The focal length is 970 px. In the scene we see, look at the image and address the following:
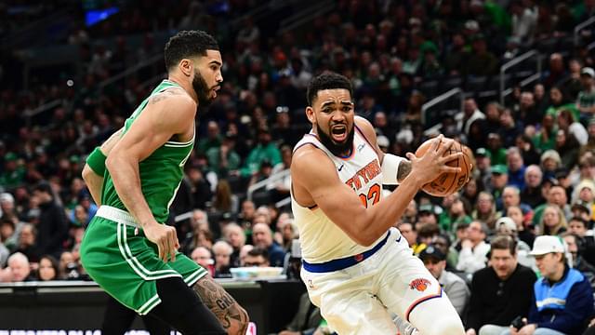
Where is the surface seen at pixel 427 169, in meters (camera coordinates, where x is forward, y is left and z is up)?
(4.98, -0.66, -0.01)

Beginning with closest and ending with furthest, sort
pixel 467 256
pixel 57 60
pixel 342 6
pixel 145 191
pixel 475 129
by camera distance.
pixel 145 191 < pixel 467 256 < pixel 475 129 < pixel 342 6 < pixel 57 60

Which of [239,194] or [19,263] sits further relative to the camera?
[239,194]

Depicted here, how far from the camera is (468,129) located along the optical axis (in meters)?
14.9

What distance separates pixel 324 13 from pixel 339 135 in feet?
58.3

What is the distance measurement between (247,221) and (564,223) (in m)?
4.91

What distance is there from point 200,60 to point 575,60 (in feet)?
35.6

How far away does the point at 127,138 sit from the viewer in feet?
16.6

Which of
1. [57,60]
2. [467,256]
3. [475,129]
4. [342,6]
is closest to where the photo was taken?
[467,256]

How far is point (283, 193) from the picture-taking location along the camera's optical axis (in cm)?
1532

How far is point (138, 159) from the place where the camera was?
504cm

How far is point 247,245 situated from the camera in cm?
1244

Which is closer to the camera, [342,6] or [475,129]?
[475,129]

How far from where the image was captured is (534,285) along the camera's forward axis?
29.4ft

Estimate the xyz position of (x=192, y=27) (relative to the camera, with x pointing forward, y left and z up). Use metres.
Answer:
(23.88, 2.57, 3.44)

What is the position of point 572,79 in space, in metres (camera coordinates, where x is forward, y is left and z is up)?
(14.81, -4.19, 1.34)

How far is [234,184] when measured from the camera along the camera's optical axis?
16734mm

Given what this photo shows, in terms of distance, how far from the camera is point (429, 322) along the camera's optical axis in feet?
17.5

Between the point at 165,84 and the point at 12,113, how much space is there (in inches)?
740

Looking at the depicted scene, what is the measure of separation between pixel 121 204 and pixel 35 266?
27.0ft

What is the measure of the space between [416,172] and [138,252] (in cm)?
152

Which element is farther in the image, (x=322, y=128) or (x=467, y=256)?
(x=467, y=256)
